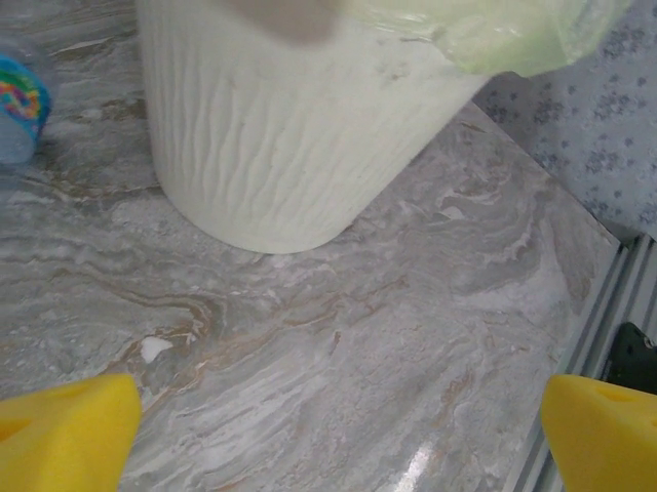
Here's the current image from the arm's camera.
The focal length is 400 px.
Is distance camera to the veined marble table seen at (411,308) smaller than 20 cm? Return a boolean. false
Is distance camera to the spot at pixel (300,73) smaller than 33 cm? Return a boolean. true
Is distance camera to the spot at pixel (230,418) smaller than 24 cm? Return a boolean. false
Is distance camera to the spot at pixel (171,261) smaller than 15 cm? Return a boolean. false
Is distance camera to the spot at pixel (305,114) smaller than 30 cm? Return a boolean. true
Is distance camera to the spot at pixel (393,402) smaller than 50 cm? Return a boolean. true
